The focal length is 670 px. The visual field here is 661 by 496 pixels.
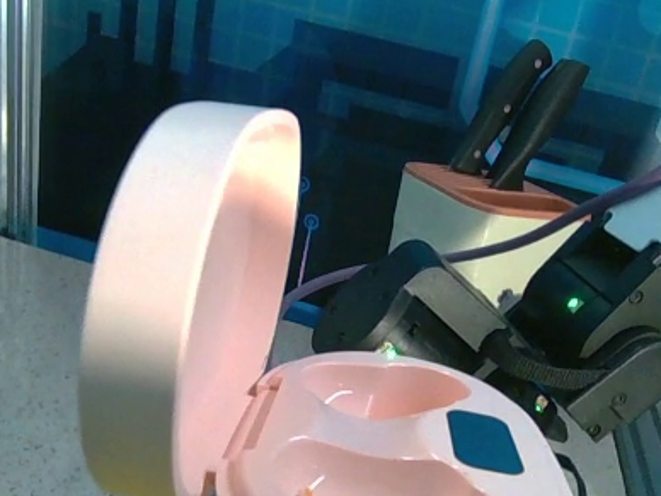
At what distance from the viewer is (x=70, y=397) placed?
516 millimetres

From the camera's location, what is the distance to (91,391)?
0.208 ft

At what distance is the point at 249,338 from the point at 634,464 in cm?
55.5

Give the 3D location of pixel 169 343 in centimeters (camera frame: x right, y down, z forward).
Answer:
(-1.5, 0.9, 6.1)

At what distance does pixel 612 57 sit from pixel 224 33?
15.59 inches

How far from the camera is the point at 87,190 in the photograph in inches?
32.55

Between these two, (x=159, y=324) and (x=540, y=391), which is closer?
(x=159, y=324)

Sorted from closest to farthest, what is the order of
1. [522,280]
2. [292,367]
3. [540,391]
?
[292,367] → [540,391] → [522,280]

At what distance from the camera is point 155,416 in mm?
63

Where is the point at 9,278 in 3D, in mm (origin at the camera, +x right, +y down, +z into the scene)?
(-321, 32, 690)

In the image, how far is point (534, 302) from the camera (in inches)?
12.72

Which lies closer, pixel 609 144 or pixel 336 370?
pixel 336 370

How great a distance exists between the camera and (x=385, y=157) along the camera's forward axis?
0.713m

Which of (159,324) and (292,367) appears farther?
(292,367)

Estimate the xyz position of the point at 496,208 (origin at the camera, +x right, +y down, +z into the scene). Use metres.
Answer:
(0.123, -0.029, 0.484)

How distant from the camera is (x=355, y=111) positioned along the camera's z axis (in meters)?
0.709

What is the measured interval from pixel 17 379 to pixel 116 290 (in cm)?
52.4

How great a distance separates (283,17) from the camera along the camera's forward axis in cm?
70.7

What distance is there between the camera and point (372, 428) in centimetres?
7.8

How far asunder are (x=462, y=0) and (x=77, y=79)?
17.23 inches

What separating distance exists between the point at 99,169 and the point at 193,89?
0.158 meters

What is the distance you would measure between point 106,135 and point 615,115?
560 millimetres

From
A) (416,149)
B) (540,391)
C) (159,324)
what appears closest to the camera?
(159,324)
